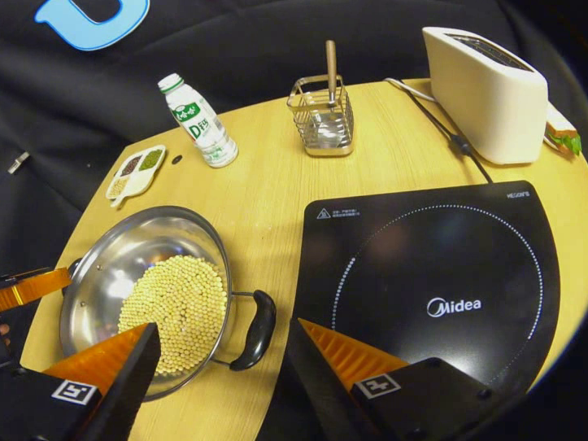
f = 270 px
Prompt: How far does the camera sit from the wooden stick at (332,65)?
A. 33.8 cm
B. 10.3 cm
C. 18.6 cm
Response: A. 33.8 cm

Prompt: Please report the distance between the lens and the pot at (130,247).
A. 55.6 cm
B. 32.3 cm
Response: B. 32.3 cm

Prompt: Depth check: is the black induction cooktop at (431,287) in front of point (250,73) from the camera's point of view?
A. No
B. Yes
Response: B. Yes

